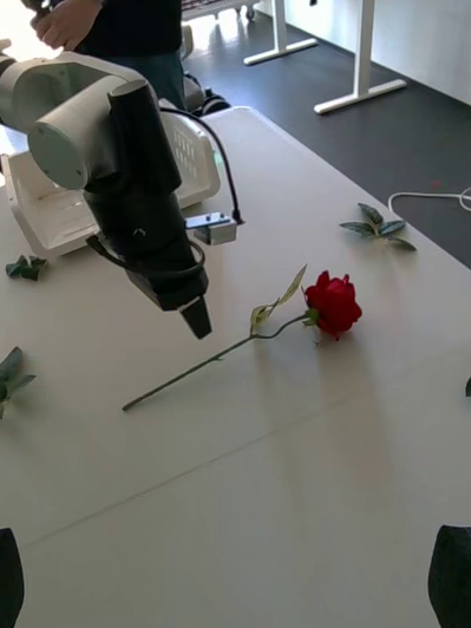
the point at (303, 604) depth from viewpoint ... 42.4 cm
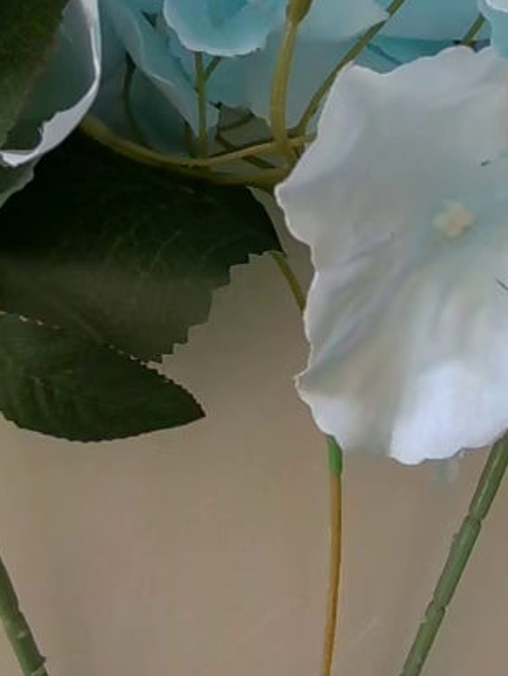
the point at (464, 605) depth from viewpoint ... 24.2 cm
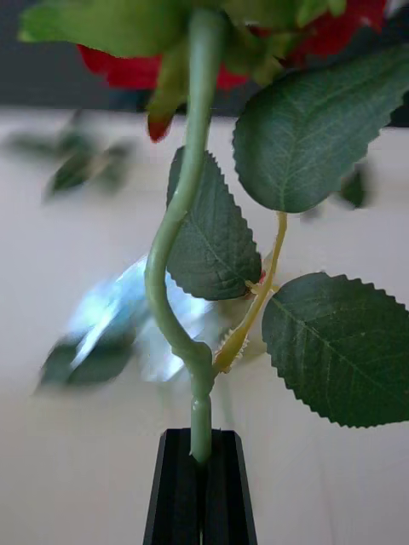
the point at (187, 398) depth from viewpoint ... 40.4 cm
